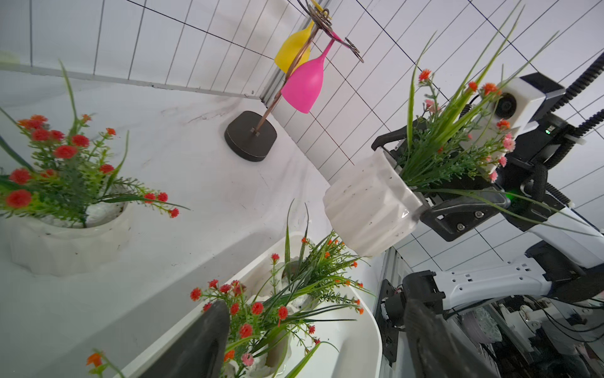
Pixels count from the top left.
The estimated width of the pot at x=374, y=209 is 0.08 metres.
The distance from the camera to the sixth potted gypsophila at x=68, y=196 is 0.16 metres.
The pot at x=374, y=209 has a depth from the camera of 0.20 metres.
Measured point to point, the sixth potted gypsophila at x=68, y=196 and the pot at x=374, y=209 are 0.25 metres apart.
